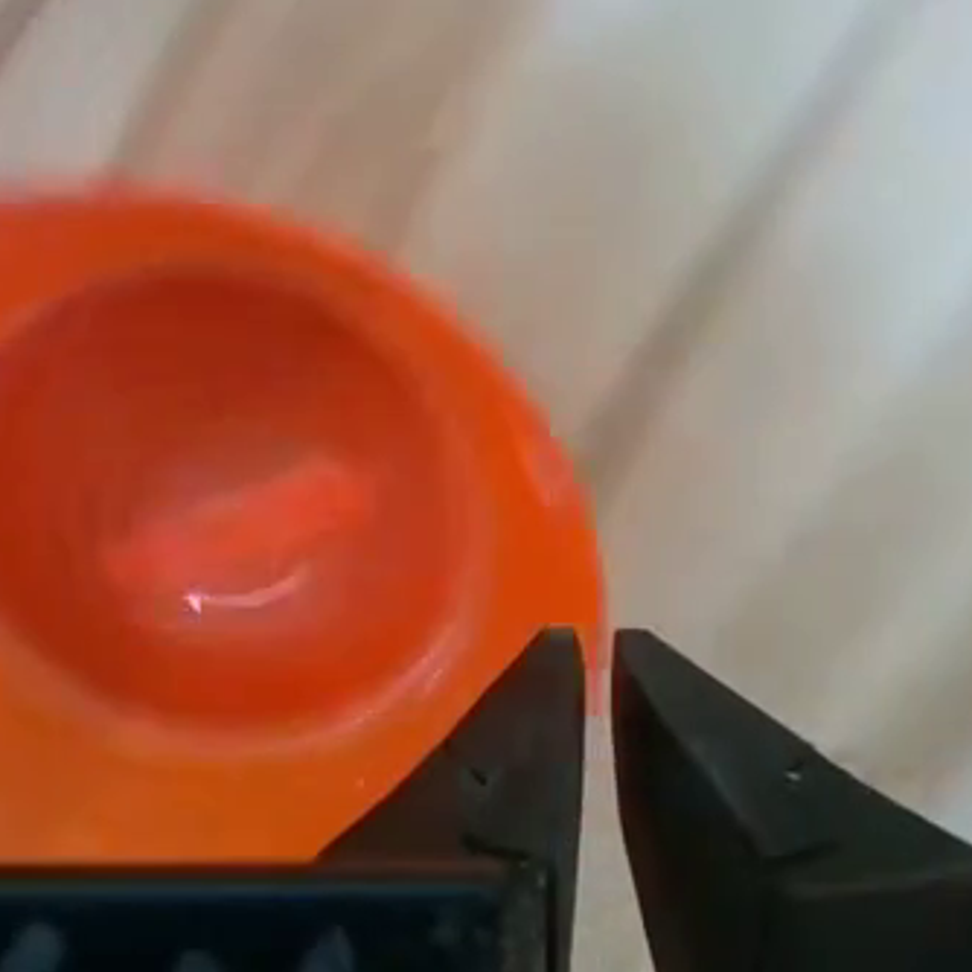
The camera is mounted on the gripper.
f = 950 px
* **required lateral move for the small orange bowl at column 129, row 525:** left
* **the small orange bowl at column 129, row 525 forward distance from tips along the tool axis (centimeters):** 5.5
